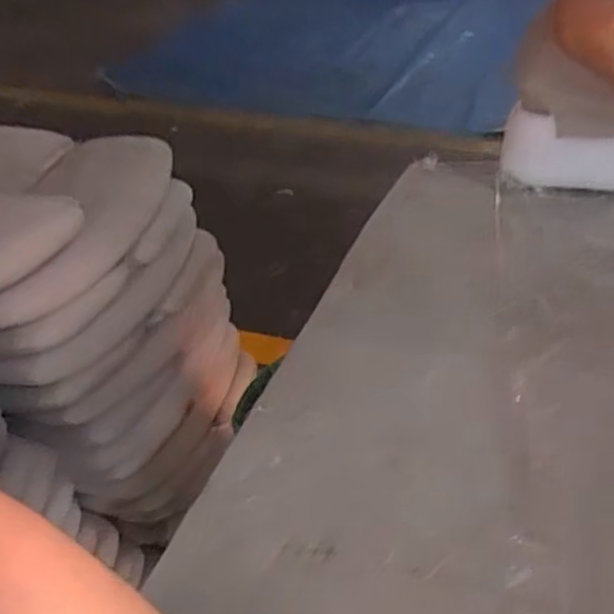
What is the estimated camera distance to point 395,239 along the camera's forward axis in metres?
0.958

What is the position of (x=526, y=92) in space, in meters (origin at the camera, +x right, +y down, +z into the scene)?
(0.298, -0.287, 0.868)

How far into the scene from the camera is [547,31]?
2.540ft

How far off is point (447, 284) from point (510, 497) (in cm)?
33.3

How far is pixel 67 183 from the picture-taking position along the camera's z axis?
122.5cm

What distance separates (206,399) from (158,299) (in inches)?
10.43

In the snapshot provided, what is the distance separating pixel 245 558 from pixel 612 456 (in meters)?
0.379

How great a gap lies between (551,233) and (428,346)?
0.271 metres

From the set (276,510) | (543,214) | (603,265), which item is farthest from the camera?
(543,214)

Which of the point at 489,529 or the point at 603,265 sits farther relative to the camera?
the point at 603,265

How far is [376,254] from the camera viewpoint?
94.0 centimetres

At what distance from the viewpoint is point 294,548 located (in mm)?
626

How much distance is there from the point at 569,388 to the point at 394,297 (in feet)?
0.884

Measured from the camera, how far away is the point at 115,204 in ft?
3.810

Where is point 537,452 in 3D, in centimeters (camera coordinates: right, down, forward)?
(23.7, 15.0, 62.7)

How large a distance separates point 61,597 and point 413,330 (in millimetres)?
515

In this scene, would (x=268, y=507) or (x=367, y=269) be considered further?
(x=367, y=269)

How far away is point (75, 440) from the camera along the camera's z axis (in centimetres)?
113.1

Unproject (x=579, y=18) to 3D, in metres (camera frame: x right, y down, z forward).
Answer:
(0.312, -0.328, 0.732)

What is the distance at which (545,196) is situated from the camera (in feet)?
3.110

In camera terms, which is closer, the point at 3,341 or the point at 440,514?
the point at 440,514

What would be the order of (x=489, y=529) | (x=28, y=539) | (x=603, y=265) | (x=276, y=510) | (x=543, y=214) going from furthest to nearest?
1. (x=543, y=214)
2. (x=603, y=265)
3. (x=276, y=510)
4. (x=489, y=529)
5. (x=28, y=539)

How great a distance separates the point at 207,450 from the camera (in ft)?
4.548
